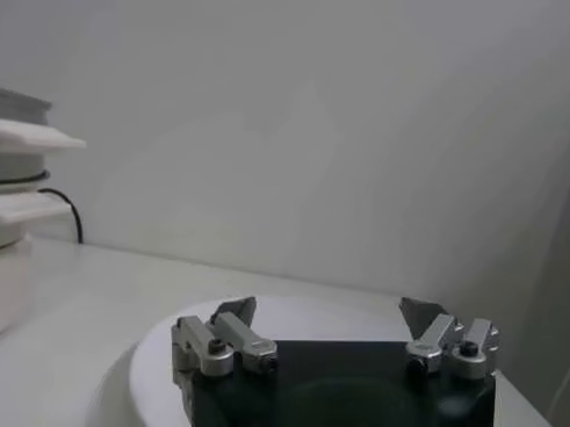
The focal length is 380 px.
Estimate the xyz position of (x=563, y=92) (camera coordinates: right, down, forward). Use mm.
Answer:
(482, -210, 620)

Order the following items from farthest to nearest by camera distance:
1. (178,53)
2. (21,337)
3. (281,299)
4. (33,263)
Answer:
(178,53)
(33,263)
(281,299)
(21,337)

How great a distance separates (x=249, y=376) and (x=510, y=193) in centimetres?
66.9

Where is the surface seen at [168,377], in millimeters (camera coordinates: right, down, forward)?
(-96, 137, 321)

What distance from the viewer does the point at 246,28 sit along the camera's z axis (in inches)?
24.59

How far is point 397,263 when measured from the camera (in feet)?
2.217

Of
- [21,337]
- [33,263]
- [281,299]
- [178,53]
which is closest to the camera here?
[21,337]

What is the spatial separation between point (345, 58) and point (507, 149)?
32.4cm

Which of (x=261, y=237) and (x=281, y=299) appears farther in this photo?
(x=261, y=237)

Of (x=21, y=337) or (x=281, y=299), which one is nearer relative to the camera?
(x=21, y=337)

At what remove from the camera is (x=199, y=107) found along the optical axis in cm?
64.7

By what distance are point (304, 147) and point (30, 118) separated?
15.64 inches

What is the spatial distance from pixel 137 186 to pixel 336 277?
38.1cm

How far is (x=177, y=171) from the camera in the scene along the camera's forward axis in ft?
2.172

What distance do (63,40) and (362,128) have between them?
1.688 ft

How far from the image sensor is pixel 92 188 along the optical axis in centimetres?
67.2

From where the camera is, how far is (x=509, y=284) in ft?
2.223

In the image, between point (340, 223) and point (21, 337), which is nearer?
point (21, 337)

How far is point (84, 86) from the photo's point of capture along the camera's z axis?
65.5cm

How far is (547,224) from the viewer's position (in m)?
0.659

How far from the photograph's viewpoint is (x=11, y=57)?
65.5 centimetres

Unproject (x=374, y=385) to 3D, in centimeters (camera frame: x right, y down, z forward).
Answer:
(3.1, 5.9, 12.9)

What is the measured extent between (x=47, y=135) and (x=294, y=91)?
1.306ft
